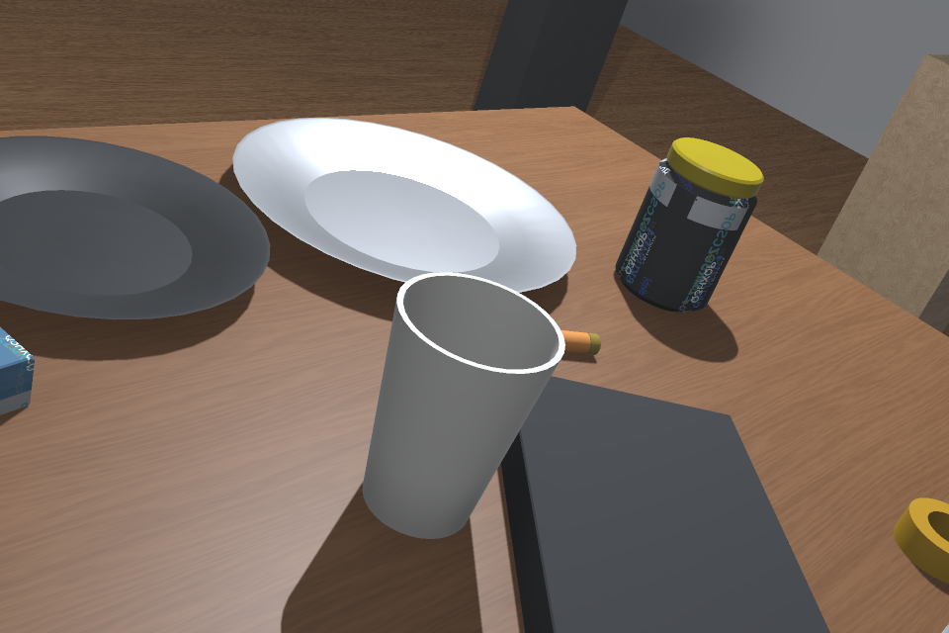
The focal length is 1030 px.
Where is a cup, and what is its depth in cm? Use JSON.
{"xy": [453, 398], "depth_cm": 44.6}
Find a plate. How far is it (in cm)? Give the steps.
Position in the image: (402, 203)
Edges: (235, 149), (572, 261)
Apparent size = √((572 − 235)² + (261 − 149)²) = 355 px
Actual size ≈ 26.2 cm
Distance from the camera = focal length × actual size / apparent size = 1030 × 26.2 / 355 = 76.0 cm
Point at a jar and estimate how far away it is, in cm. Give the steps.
Position in the image: (688, 225)
Edges: (651, 305), (724, 147)
Apparent size = √((724 − 651)² + (305 − 147)²) = 174 px
Actual size ≈ 13.2 cm
Distance from the camera = focal length × actual size / apparent size = 1030 × 13.2 / 174 = 78.1 cm
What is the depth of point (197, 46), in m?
3.352
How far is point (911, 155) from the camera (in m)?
2.806
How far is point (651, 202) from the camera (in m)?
0.776
